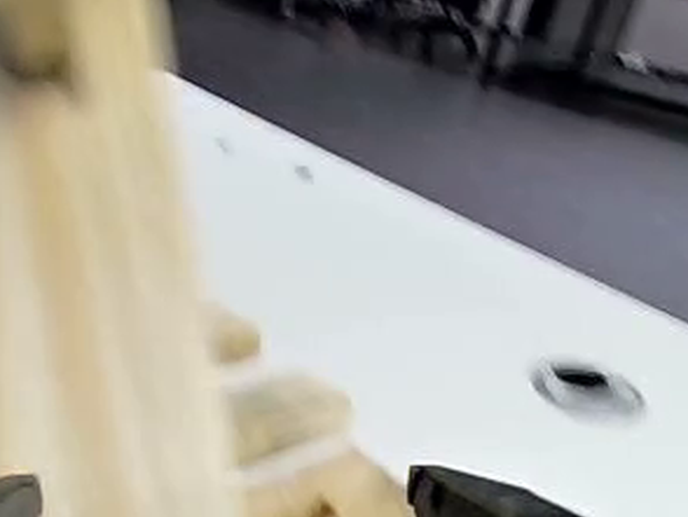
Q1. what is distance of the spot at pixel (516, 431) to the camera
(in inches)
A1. 13.8 inches

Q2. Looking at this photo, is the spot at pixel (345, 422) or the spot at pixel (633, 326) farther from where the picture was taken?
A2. the spot at pixel (633, 326)

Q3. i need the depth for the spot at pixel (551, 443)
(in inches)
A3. 13.6 inches

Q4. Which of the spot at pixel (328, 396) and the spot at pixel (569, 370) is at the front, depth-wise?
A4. the spot at pixel (328, 396)

